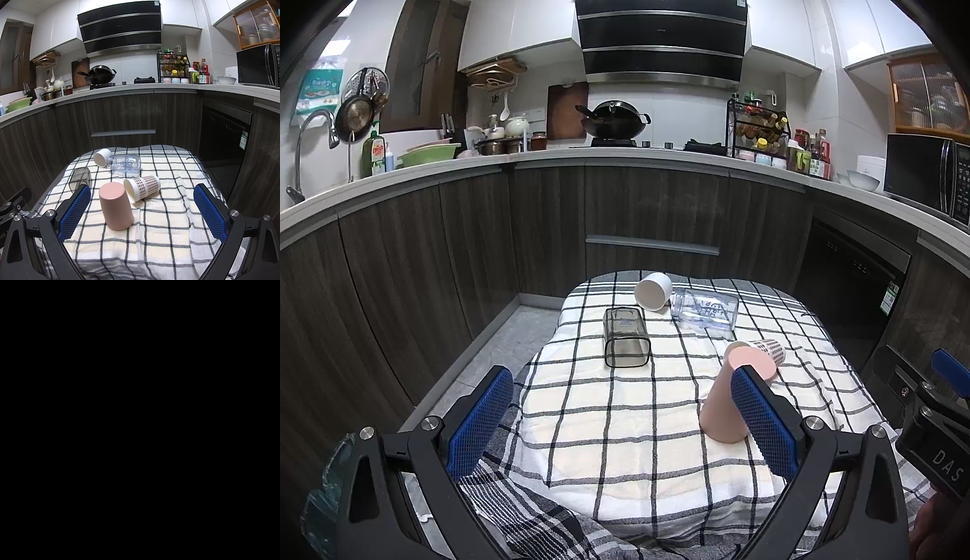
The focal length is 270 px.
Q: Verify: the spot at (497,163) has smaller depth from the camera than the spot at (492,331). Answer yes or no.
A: Yes.
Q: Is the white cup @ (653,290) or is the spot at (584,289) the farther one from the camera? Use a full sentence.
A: Checking the white cup @ (653,290) against the spot at (584,289), the farther from the camera turns out to be the spot at (584,289).
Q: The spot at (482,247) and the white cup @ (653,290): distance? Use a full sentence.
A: Going straight from the spot at (482,247) to the white cup @ (653,290) covers 33.0 in.
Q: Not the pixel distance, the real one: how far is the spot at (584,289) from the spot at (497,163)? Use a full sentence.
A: The real-world distance between the spot at (584,289) and the spot at (497,163) is approximately 32.0 in.
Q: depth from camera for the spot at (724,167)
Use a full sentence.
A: The spot at (724,167) is at a depth of 36.4 in.
